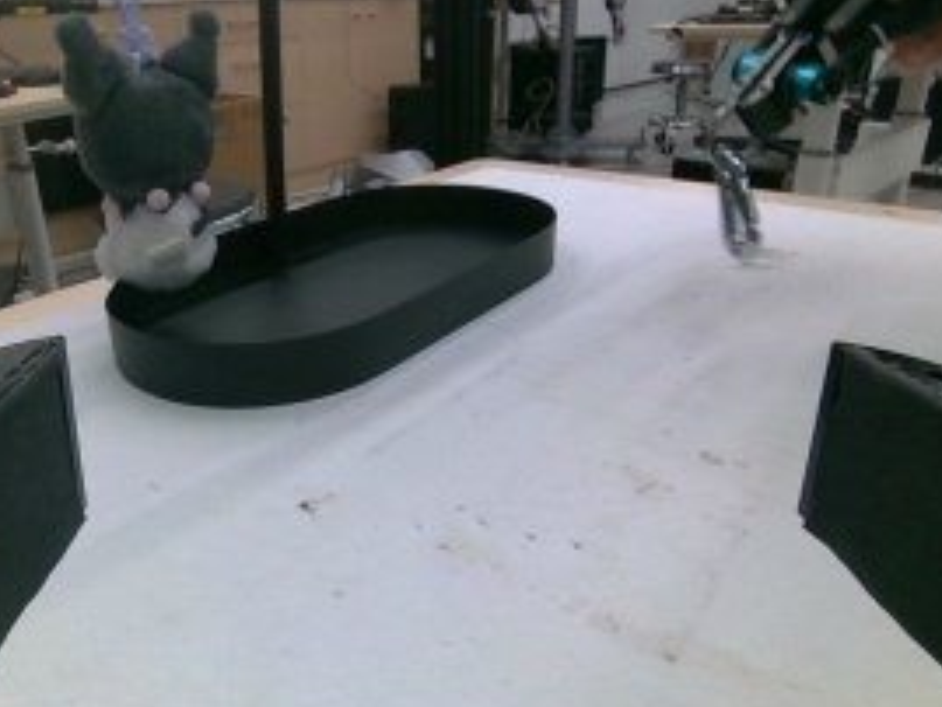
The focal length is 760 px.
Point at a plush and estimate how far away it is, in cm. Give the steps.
Position in the image: (145, 103)
Edges: (139, 60), (152, 287)
Apparent size = sqrt((152 - 139)^2 + (287 - 60)^2) = 227 px
True size: about 10.5 cm
Depth = focal length * true size / apparent size = 760 * 10.5 / 227 = 35.2 cm
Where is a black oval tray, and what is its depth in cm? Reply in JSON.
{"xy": [334, 288], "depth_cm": 44.8}
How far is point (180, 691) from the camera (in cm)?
19.1
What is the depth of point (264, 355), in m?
0.312
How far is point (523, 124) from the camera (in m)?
3.654
